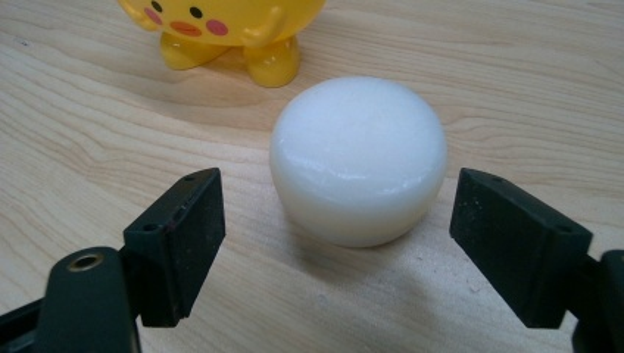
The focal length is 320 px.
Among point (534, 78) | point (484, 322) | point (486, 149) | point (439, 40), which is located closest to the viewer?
point (484, 322)

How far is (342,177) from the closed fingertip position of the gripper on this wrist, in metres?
0.011

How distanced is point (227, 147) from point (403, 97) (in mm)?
88

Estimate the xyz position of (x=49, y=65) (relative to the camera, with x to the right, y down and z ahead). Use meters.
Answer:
(-0.170, -0.073, 0.206)

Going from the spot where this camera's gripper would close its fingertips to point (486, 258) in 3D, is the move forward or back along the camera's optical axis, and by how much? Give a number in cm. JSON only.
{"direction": "back", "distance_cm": 2.8}

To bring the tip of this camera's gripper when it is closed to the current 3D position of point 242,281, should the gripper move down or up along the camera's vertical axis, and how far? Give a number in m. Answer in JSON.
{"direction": "down", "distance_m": 0.032}

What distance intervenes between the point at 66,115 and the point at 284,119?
0.142m

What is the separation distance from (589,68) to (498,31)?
2.12 inches

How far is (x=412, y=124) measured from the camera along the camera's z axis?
114 millimetres

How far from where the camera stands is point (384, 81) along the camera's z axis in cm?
12.9

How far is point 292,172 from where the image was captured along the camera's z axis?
109 millimetres

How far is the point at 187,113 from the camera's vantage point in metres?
0.174

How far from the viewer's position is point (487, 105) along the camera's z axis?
0.166 m

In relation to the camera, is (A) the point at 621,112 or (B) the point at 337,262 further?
(A) the point at 621,112

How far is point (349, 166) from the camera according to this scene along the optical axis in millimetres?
107

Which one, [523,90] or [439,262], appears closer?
[439,262]

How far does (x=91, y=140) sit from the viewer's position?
16.8 centimetres

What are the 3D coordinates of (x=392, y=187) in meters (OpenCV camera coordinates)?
(0.026, 0.003, 0.104)

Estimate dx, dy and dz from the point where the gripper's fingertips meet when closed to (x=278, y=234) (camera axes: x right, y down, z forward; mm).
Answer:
(-22, 16, 21)

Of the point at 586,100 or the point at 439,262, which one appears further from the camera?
the point at 586,100

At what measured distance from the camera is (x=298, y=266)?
12.5 cm

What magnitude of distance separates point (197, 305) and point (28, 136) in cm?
14.2

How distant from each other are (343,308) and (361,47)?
153 millimetres

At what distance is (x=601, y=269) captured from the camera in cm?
6.2

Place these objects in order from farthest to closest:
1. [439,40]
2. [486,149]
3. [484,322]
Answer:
1. [439,40]
2. [486,149]
3. [484,322]

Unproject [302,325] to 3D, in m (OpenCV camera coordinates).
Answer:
(-0.003, 0.053, 0.114)

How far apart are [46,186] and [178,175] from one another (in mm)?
66
